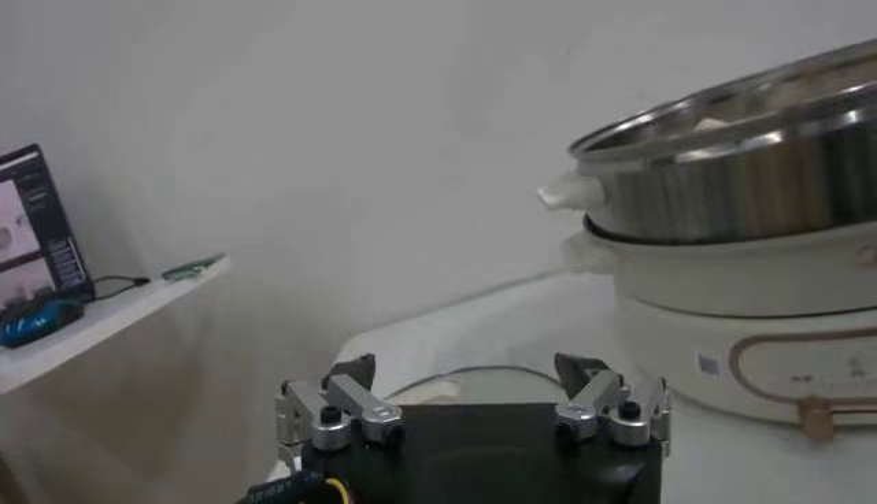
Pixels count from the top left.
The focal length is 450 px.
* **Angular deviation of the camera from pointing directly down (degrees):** 77
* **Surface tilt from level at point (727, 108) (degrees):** 72
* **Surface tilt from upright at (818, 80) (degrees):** 13
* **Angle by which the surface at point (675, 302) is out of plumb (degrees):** 5
